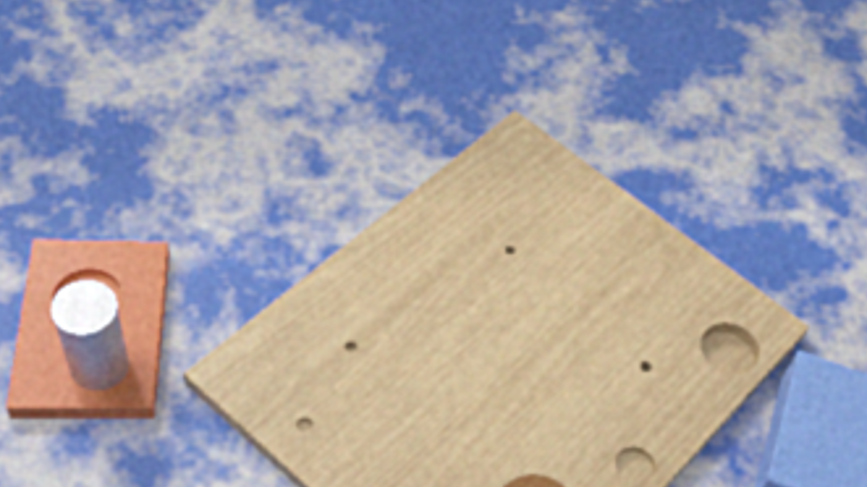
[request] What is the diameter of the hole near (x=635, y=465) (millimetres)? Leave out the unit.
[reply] 17
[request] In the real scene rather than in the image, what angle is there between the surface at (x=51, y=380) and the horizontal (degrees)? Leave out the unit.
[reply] 0
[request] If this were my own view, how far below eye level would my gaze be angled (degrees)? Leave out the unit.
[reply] 54
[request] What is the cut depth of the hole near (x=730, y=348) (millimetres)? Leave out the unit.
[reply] 8
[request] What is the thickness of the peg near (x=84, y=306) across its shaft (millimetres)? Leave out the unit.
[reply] 24
